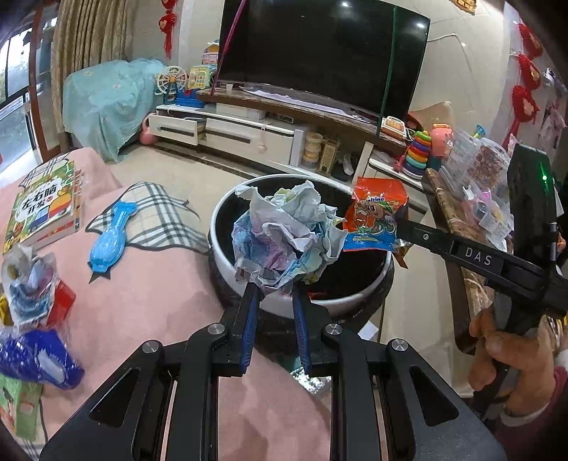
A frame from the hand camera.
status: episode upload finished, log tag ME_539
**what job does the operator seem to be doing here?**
They seem to be clearing rubbish off the table into a bin.

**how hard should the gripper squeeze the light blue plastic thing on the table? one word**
Gently

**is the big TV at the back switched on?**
No, its screen is dark.

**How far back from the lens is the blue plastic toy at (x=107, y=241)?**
About 194 millimeters.

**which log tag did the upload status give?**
The log tag is ME_539.

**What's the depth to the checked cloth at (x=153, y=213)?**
Around 251 millimeters.

